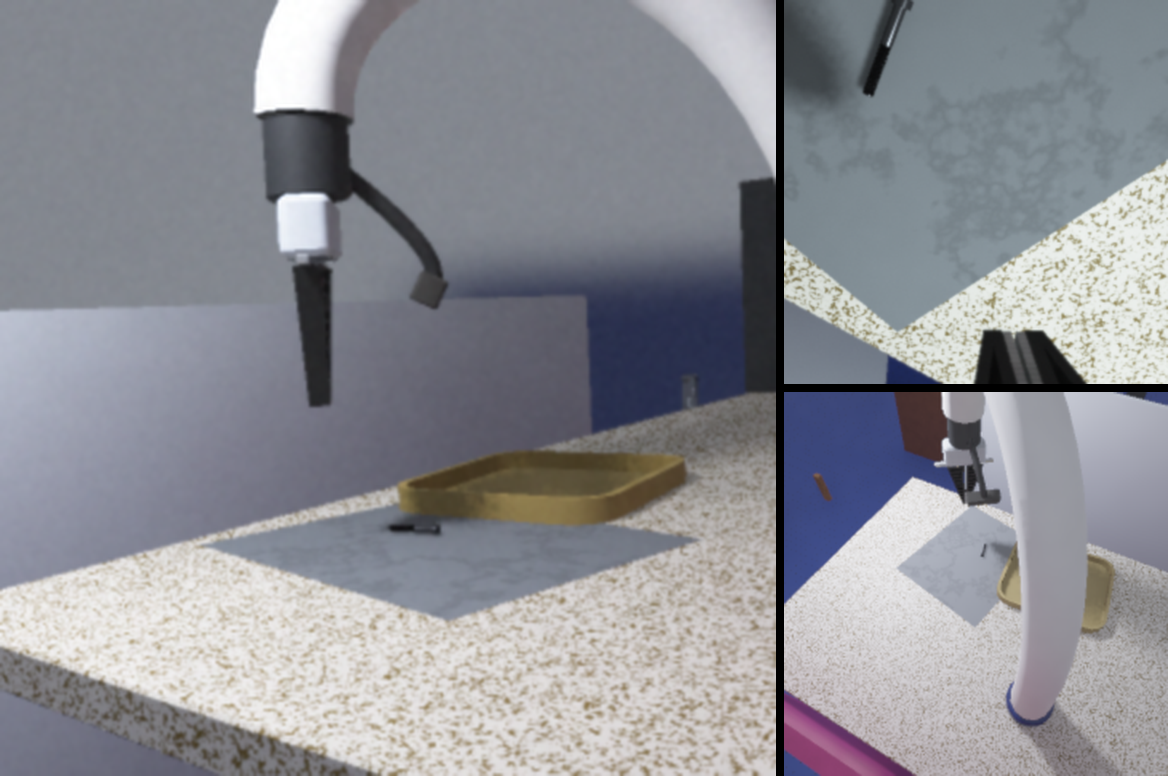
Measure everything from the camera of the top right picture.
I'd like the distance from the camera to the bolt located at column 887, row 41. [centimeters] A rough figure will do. 16 cm
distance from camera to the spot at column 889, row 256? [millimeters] 214 mm
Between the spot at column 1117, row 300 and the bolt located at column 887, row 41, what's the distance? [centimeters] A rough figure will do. 20 cm
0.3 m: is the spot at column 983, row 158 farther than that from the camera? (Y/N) N
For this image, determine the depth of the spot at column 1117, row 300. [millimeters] 250 mm
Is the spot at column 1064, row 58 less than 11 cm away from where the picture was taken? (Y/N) N
